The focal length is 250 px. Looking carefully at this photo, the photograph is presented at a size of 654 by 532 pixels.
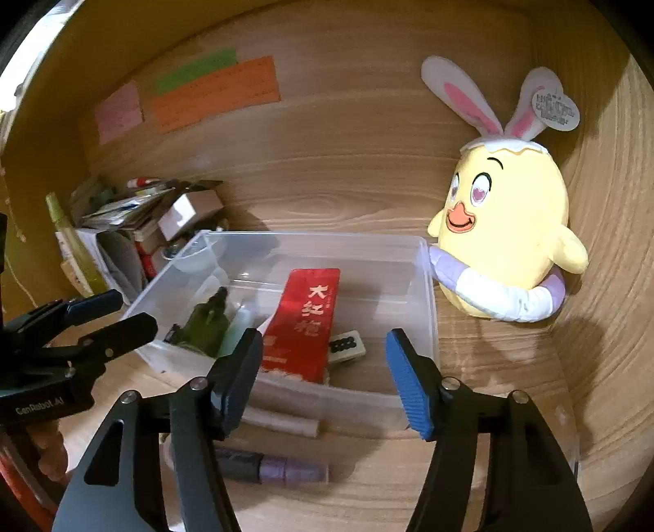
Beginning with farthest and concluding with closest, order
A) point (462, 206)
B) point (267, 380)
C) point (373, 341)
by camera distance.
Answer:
point (373, 341)
point (462, 206)
point (267, 380)

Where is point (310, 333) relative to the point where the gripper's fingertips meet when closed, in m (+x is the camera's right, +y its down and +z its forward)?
(-0.010, 0.014, 0.076)

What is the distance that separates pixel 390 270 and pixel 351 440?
0.171 metres

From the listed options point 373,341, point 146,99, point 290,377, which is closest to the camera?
point 290,377

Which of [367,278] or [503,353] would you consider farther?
[367,278]

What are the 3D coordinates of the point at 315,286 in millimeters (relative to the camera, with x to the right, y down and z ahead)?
(-6, 14, 244)

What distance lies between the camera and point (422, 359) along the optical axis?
0.089 m

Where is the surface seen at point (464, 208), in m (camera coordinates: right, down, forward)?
(0.124, -0.055, 0.190)

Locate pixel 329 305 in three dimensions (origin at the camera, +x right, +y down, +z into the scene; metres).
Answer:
(0.007, 0.030, 0.224)

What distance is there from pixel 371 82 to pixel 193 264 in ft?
0.973

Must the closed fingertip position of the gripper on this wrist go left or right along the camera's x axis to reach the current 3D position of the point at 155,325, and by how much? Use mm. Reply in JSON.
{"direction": "left", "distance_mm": 104}

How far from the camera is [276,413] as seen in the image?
0.577 ft

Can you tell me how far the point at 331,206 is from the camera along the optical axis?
1.095ft

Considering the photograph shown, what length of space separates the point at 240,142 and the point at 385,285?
262mm

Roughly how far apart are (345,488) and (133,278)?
0.375 meters

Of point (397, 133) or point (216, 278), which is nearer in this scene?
point (397, 133)

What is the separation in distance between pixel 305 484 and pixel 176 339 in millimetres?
161

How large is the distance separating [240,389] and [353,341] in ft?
0.484

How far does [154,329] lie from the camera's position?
0.423ft

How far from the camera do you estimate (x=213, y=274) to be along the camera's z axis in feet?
1.011

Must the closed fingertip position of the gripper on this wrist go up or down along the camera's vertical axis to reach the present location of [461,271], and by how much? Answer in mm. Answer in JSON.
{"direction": "up", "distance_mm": 37}

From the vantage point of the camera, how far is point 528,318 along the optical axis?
0.463ft

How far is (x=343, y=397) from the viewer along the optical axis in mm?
123

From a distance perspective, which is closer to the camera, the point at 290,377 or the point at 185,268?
the point at 290,377

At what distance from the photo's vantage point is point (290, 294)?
246mm

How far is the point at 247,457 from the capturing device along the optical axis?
0.444ft

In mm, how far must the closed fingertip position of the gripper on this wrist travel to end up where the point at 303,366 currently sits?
62
